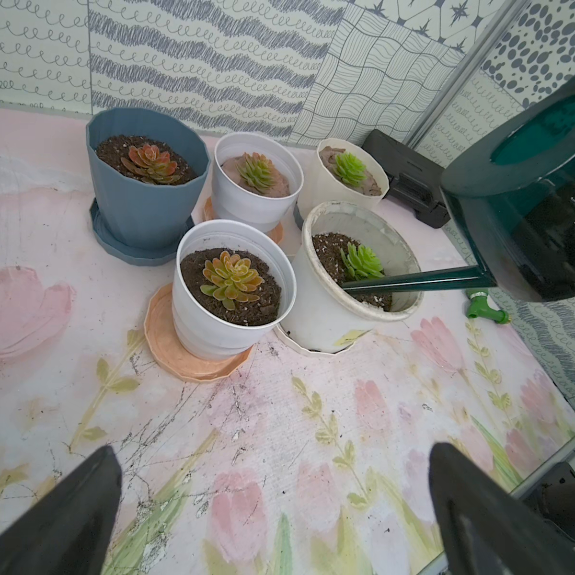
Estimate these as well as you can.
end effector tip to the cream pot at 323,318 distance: 293 mm
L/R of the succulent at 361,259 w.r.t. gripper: right
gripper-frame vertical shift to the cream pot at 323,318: 122 mm down
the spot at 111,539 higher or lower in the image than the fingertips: lower
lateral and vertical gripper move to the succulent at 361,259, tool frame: 110 mm right, 75 mm down
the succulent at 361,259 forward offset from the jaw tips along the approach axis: 315 mm
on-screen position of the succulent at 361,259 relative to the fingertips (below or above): above
